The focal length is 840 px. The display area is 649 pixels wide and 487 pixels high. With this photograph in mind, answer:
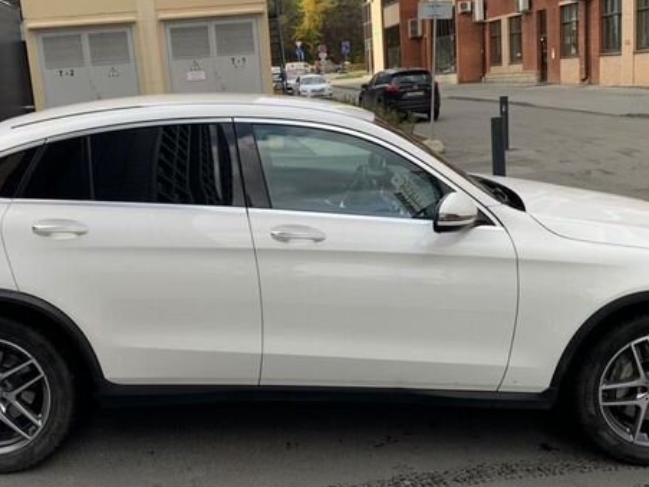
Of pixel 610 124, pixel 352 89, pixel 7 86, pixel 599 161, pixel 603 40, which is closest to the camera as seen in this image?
pixel 599 161

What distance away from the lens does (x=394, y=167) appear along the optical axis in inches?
150

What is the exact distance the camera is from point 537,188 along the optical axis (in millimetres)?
4548

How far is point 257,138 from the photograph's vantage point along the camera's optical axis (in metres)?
3.81

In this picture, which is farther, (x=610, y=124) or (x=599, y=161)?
(x=610, y=124)

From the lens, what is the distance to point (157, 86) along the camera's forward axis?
16.0 metres

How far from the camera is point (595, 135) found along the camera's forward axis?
60.2 ft

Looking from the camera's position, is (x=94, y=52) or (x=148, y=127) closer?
(x=148, y=127)

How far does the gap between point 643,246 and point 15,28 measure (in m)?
29.7

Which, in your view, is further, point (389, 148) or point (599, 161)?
point (599, 161)

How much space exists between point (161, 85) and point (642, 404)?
13.5m

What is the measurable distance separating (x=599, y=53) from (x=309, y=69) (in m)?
40.5

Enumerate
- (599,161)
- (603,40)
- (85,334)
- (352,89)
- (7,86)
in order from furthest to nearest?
1. (352,89)
2. (603,40)
3. (7,86)
4. (599,161)
5. (85,334)

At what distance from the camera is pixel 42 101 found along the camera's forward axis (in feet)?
50.7

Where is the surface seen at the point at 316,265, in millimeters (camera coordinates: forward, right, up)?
(3633, -35, -93)

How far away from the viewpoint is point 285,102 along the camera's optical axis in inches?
159

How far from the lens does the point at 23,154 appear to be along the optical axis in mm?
3736

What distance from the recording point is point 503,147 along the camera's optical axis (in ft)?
36.5

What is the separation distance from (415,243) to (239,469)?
4.35 feet

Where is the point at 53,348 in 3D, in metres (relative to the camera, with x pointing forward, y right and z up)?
(3.70, -1.20, -0.47)

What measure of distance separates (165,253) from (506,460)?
1.83 meters

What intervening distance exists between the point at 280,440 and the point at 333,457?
327mm

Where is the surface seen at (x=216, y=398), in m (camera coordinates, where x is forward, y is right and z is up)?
(3.79, -0.49, -0.70)
